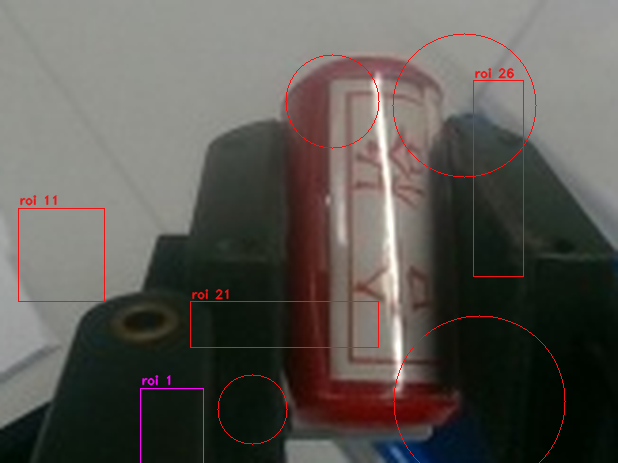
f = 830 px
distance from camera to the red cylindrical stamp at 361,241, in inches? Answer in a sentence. Along the camera's viewing axis, the red cylindrical stamp at 361,241 is 3.5 inches out.
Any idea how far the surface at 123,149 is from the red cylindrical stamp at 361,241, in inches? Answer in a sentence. The estimated distance from the red cylindrical stamp at 361,241 to the surface at 123,149 is 6.8 inches.
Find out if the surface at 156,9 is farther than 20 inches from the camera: No
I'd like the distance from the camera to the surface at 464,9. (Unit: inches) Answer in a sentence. Relative to the camera, the surface at 464,9 sits at a depth of 11.0 inches.
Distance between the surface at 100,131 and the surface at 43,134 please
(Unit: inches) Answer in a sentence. A straight line from the surface at 100,131 to the surface at 43,134 would be 0.7 inches long.
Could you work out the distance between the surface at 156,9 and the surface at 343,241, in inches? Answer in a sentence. The distance of the surface at 156,9 from the surface at 343,241 is about 8.2 inches.
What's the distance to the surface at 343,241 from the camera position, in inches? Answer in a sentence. The camera's distance to the surface at 343,241 comes out to 3.5 inches.
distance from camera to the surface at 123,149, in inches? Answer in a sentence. The camera depth at the surface at 123,149 is 9.8 inches.
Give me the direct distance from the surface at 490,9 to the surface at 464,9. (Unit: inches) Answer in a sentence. The 3D distance between the surface at 490,9 and the surface at 464,9 comes to 0.4 inches.
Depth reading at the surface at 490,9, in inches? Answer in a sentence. In camera coordinates, the surface at 490,9 has a depth of 11.0 inches.
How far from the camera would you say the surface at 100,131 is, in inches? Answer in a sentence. From where the picture was taken, the surface at 100,131 is about 9.9 inches away.
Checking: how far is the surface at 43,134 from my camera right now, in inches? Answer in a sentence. The picture puts the surface at 43,134 at a depth of 9.8 inches.
